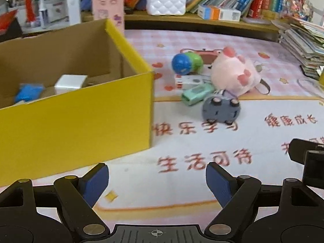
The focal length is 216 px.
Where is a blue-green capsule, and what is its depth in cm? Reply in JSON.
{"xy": [185, 61], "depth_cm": 38.3}
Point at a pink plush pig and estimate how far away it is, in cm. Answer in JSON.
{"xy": [236, 76], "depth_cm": 33.4}
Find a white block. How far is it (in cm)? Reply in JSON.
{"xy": [71, 82], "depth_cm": 34.4}
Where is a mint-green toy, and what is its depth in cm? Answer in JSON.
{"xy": [197, 93], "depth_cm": 35.4}
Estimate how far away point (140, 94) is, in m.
0.22
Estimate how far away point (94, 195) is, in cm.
10.9
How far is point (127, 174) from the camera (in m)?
0.25
